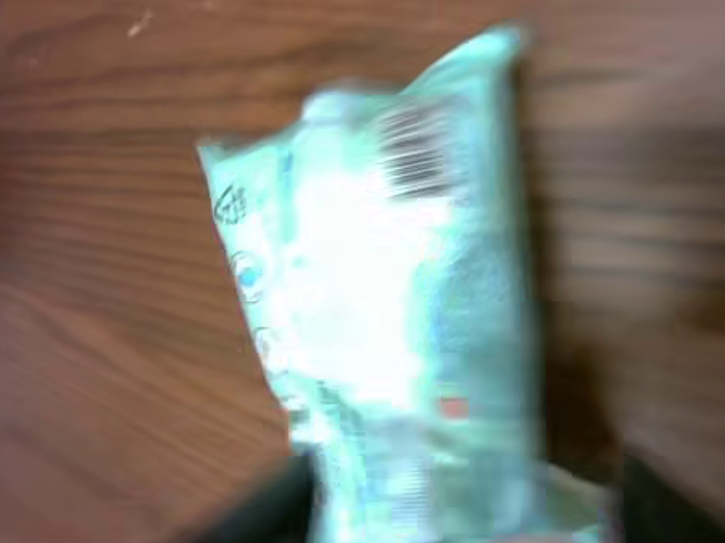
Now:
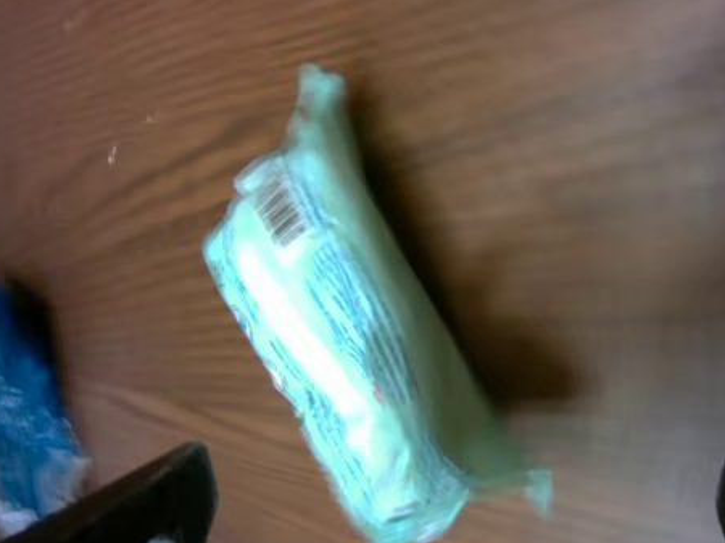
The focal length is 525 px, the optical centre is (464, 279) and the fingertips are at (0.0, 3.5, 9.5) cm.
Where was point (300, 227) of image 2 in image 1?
[437, 189]
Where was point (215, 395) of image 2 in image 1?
[179, 344]
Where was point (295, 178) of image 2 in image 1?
[439, 131]
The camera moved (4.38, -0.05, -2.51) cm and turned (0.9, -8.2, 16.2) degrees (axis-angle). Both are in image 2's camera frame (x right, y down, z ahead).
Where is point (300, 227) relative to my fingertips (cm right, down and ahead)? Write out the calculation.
Match in image 1: (437, 189)
Lens distortion: small
Without the rotation = (437, 189) rotated by (-0.9, 8.2, -16.2) degrees = (488, 198)
Parallax in x = 488 - 300 = 188 px
Pixels from centre = 488 - 464 = 24 px
Depth = (focal length · move right - pixels from centre · move ahead) / parallax = (525 · 4.38 - 24 · (-2.51)) / 188 = (2299.5 - (-60.24)) / 188 = 2359.74 / 188 = 12.6 cm
Right of the camera = (x - centre x) · depth / focal length = (300 - 464) · 12.6 / 525 = -3.9 cm
Down from the camera = (y - centre y) · depth / focal length = (227 - 279) · 12.6 / 525 = -1.2 cm
Offset = (right, down, depth) - fingertips = (-3.9, -1.2, 12.6) - (0.0, 3.5, 9.5) = (-3.9, -4.7, 3.1) cm
If I closed now, would that point be between the fingertips? no
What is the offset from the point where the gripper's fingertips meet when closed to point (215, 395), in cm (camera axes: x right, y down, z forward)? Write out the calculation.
Match in image 1: (179, 344)
Lens distortion: small
Without the rotation = (179, 344) rotated by (-0.9, 8.2, -16.2) degrees = (296, 411)
Parallax in x = 296 - 215 = 81 px
Pixels from centre = 296 - 464 = -168 px
Depth = (focal length · move right - pixels from centre · move ahead) / parallax = (525 · 4.38 - (-168) · (-2.51)) / 81 = (2299.5 - 421.68) / 81 = 1877.82 / 81 = 23.2 cm
Right of the camera = (x - centre x) · depth / focal length = (215 - 464) · 23.2 / 525 = -11.0 cm
Down from the camera = (y - centre y) · depth / focal length = (395 - 279) · 23.2 / 525 = 5.1 cm
Offset = (right, down, depth) - fingertips = (-11.0, 5.1, 23.2) - (0.0, 3.5, 9.5) = (-11.0, 1.6, 13.7) cm
If I closed now, would that point be between the fingertips? no
